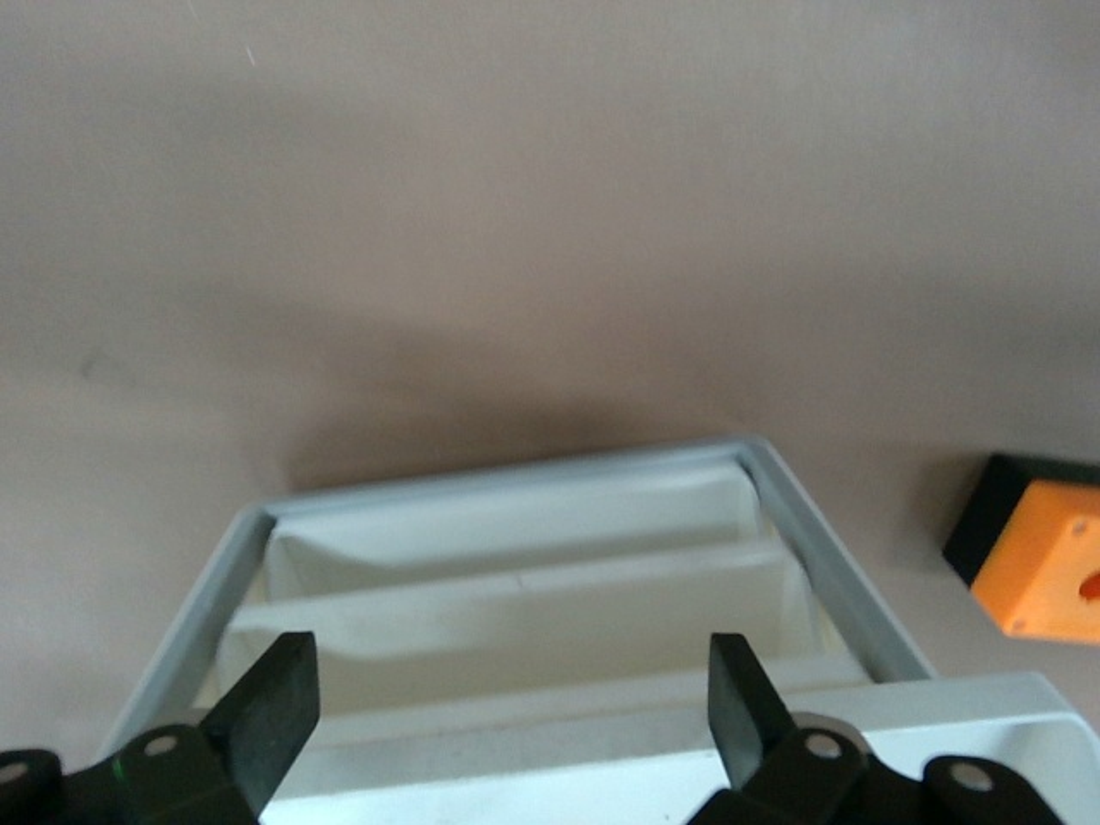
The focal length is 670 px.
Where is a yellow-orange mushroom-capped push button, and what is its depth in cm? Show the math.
Location: (1025, 540)
Opposite edges: (1021, 458), (1021, 635)
Size in pixels = 635 - 458 = 177 px
Actual size ≈ 9.4 cm
Depth = focal length × actual size / size in pixels = 670 × 9.4 / 177 = 35.6 cm
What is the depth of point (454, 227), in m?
0.306
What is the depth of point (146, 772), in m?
0.097
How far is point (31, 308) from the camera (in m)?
0.319
